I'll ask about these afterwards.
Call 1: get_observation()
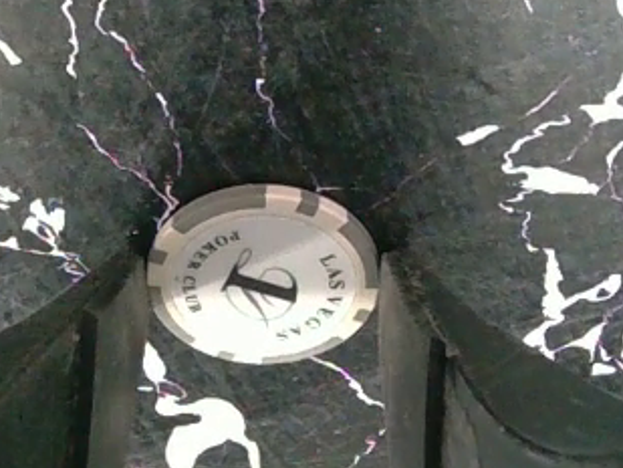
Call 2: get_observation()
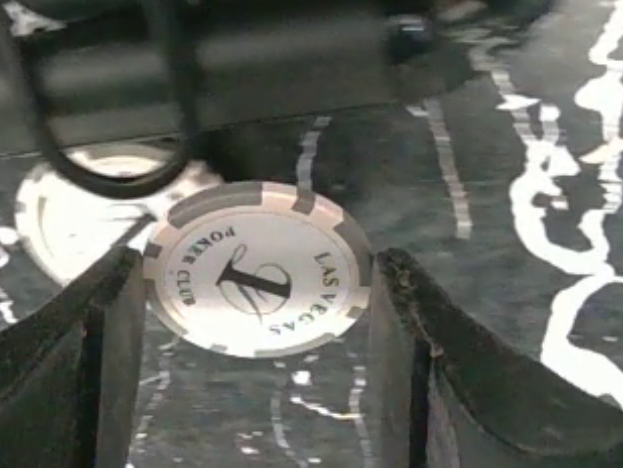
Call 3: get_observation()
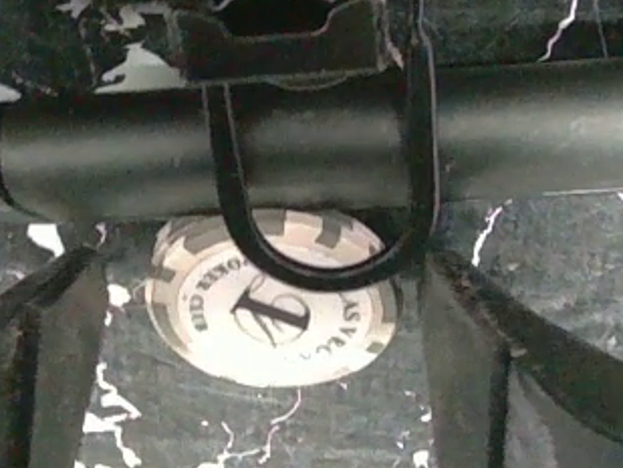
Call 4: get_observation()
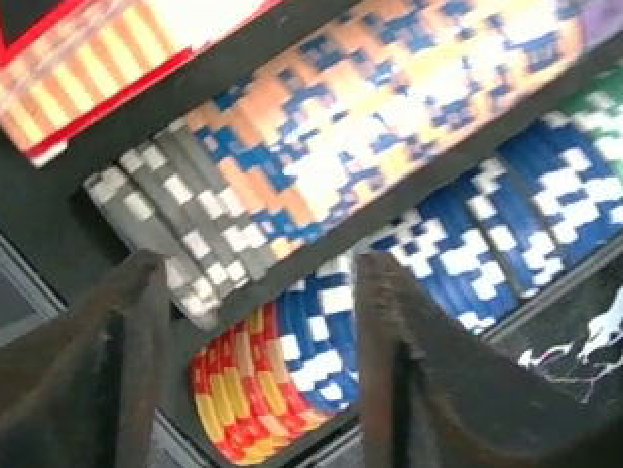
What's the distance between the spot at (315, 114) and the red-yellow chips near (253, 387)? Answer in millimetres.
around 69 millimetres
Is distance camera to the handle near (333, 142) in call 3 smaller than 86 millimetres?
no
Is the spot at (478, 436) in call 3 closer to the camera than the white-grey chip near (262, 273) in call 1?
yes
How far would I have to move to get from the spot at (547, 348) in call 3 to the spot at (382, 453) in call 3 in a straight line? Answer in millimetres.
around 94 millimetres
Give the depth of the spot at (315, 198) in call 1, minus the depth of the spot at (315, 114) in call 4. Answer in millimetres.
-28 millimetres
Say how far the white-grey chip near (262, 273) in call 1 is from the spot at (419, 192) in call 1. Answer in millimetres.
around 30 millimetres
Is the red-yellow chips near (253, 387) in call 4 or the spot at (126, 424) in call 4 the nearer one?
the spot at (126, 424) in call 4
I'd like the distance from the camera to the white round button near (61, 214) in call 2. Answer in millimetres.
around 174 millimetres
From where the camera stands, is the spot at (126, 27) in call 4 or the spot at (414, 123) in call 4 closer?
the spot at (126, 27) in call 4
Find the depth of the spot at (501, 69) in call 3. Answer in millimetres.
around 113 millimetres
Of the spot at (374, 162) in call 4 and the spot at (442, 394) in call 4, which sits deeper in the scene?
the spot at (374, 162) in call 4
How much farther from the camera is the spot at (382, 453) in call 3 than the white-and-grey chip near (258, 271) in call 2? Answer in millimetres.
40 millimetres
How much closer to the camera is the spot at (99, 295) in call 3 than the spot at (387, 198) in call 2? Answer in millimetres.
27 millimetres
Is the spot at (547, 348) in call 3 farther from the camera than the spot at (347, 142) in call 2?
no
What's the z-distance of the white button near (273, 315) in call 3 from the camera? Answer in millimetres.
around 154 millimetres
